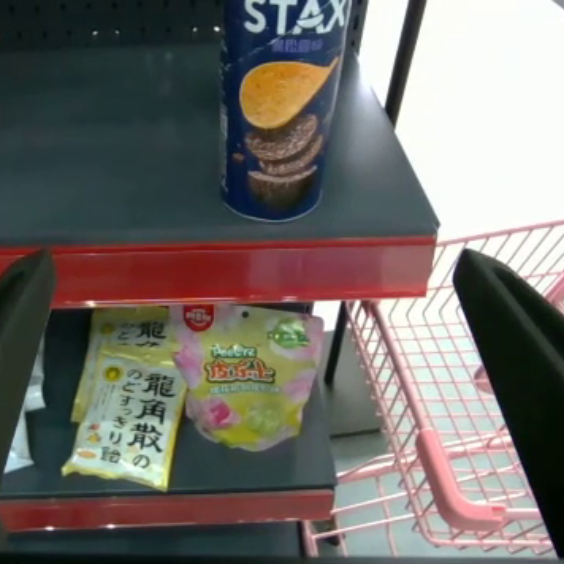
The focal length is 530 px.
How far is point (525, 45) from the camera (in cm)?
268.6
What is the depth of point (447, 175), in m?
1.986
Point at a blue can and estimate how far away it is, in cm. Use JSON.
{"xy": [282, 46], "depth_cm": 24.2}
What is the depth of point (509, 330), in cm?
10.5
